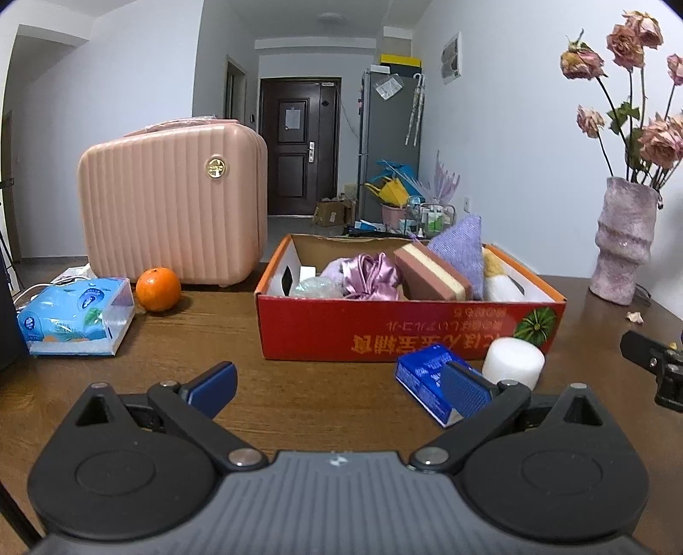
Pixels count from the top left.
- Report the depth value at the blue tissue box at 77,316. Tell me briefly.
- The blue tissue box at 77,316 sits about 0.255 metres away.
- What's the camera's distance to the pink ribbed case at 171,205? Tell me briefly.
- I'd estimate 0.389 metres.
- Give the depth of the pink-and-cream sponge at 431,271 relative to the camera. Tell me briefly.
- 0.310 metres or so.
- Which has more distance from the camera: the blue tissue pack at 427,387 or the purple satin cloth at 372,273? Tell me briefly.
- That would be the purple satin cloth.
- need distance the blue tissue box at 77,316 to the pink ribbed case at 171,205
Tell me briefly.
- Around 0.202 metres.
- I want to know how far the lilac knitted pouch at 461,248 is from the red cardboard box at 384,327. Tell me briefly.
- Somewhere around 0.126 metres.
